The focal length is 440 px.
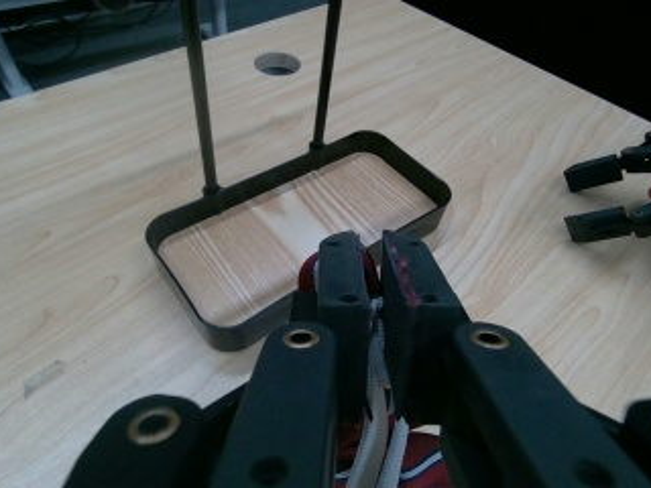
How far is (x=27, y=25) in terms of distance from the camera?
172.8 cm

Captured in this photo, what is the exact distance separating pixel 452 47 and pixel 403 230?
34.4 cm

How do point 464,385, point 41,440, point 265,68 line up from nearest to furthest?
point 464,385
point 41,440
point 265,68

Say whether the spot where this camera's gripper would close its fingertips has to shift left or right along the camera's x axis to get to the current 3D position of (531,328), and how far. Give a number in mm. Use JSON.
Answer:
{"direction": "right", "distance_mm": 125}

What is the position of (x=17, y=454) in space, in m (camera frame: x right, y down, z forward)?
(-0.152, 0.104, 0.216)

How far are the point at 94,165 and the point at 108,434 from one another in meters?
0.345

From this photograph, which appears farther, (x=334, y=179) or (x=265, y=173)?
(x=334, y=179)

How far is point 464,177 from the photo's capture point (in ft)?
1.247

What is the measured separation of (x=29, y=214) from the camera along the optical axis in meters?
0.312

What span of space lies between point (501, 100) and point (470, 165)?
12.5cm

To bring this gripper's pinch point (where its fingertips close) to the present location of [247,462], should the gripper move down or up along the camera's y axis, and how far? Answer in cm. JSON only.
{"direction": "down", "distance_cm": 1.6}

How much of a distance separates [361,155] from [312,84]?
130 millimetres

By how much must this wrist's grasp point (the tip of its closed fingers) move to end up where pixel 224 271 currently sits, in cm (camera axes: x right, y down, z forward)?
(-7.4, 1.0, 17.1)

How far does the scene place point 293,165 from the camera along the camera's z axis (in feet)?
1.093

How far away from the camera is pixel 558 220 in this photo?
0.356 metres

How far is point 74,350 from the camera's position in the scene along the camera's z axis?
251 millimetres

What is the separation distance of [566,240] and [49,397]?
14.25 inches

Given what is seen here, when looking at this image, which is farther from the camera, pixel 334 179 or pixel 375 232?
pixel 334 179

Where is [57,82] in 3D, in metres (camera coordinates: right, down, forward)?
(-0.932, -0.564, 1.529)

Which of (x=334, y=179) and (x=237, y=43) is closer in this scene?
(x=334, y=179)

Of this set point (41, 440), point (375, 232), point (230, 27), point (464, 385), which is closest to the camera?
point (464, 385)

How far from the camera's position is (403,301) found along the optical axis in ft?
0.268

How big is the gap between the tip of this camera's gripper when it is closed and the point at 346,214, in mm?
215

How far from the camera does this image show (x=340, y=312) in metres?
0.078

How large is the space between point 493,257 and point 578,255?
0.070m

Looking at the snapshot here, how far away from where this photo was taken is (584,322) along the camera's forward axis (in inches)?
11.59

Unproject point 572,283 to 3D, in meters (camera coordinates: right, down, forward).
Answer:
(0.177, 0.028, 0.315)
